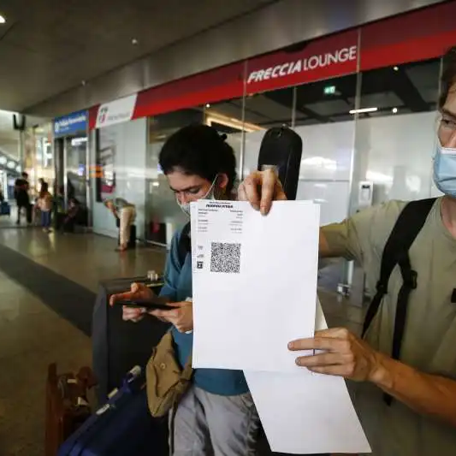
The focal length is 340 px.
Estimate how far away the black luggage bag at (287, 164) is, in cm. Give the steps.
Endpoints: (296, 132), (287, 198)
Physical span ≈ 25.6 cm
Span in pixels = √((296 - 287)² + (198 - 132)²) = 67 px
Distance = focal length · physical span / span in pixels = 340 · 25.6 / 67 = 129.9 cm
